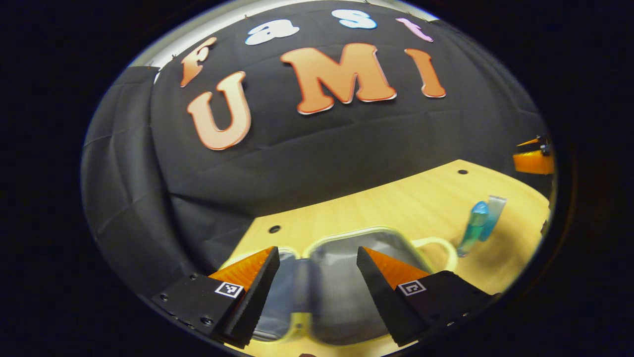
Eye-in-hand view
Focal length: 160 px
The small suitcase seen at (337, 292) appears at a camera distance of 9.6 inches.
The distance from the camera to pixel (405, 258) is 10.6 inches.
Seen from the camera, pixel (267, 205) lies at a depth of 26.5 inches.
